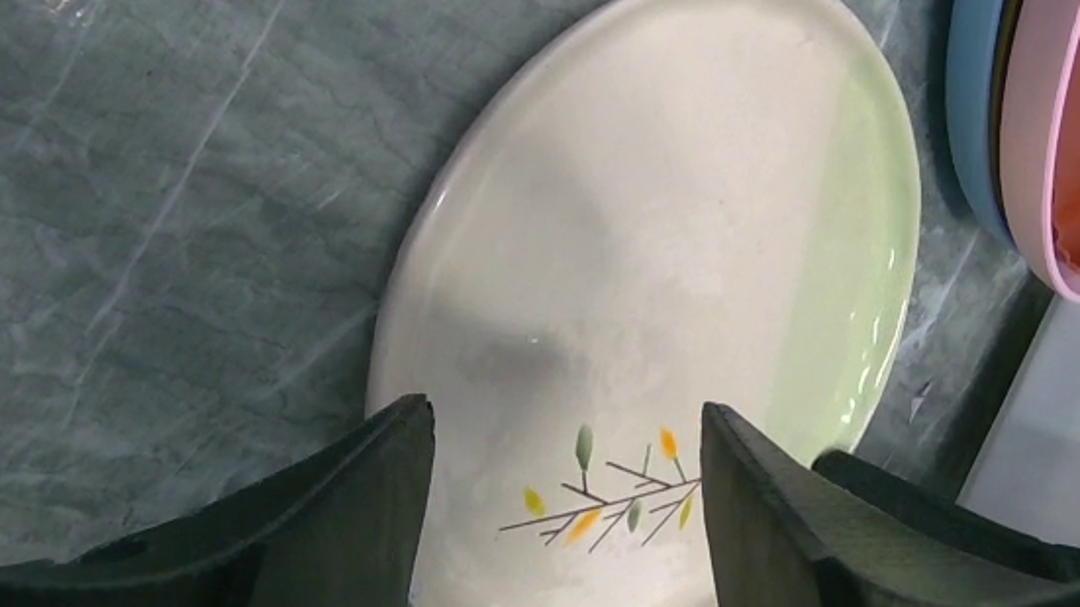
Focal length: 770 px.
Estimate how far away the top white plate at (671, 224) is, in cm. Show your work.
True size ~ 19.8 cm
Edge pixels: (414, 592), (866, 35)
Apparent size = sqrt((866 - 414)**2 + (592 - 35)**2) = 717 px
Distance from the camera = focal length * true size / apparent size = 770 * 19.8 / 717 = 21.3 cm
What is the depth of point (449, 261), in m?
0.171
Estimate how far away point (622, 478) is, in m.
0.229
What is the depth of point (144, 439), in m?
0.146
